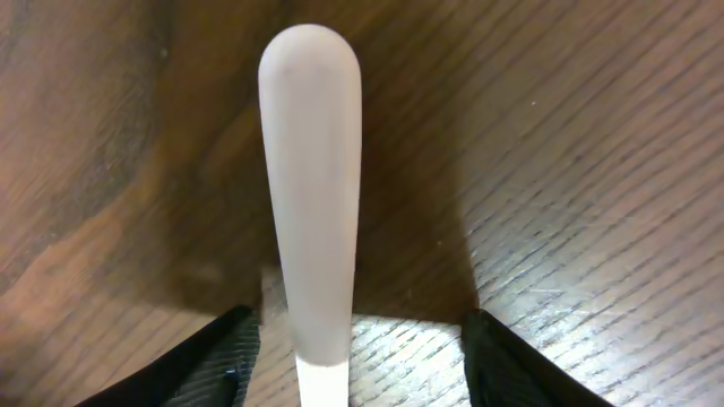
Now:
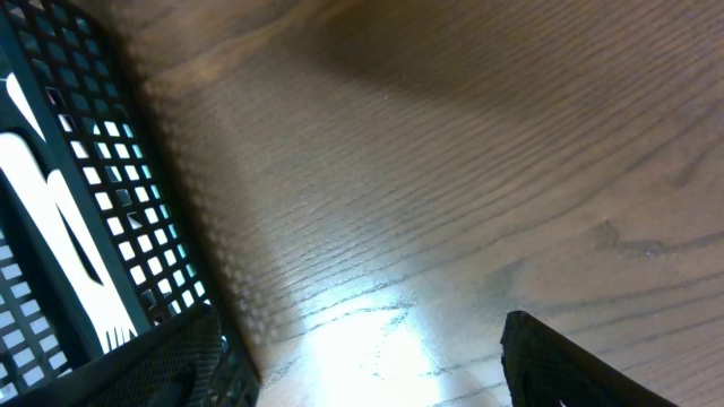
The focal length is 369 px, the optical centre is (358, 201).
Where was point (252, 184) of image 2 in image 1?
out of view
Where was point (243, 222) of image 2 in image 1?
out of view
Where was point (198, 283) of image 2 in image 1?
out of view
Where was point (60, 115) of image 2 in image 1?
out of view
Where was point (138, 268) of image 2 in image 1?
out of view
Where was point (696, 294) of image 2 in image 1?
out of view
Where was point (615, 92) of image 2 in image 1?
out of view
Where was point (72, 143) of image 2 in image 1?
out of view
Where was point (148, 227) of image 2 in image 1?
out of view
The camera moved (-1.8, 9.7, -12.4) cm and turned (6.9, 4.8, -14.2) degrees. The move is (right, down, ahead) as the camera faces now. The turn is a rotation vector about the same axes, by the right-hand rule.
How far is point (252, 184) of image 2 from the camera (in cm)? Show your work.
Same point in image 1: out of view, so can't triangulate
Depth ≈ 22.8 cm
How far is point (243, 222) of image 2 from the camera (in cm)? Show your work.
Same point in image 1: out of view, so can't triangulate
Depth ≈ 23.1 cm
